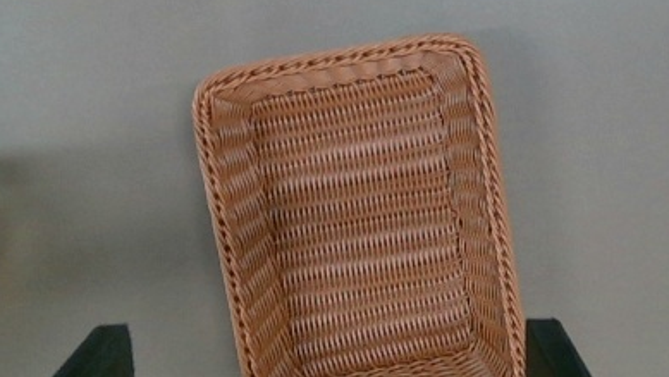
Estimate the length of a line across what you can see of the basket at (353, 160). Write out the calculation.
Physical span ≈ 23.9 cm
Opposite edges: (222, 266), (506, 220)
Span in pixels = √((506 − 222)² + (266 − 220)²) = 288 px
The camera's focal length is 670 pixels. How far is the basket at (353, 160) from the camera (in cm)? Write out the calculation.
Depth = focal length × physical span ÷ span in pixels = 670 × 23.9 ÷ 288 = 55.6 cm
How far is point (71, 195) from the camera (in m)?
0.607
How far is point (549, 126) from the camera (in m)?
0.600
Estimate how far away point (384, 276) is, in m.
0.613
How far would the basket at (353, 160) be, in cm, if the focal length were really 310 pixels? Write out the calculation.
Depth = focal length × physical span ÷ span in pixels = 310 × 23.9 ÷ 288 = 25.7 cm
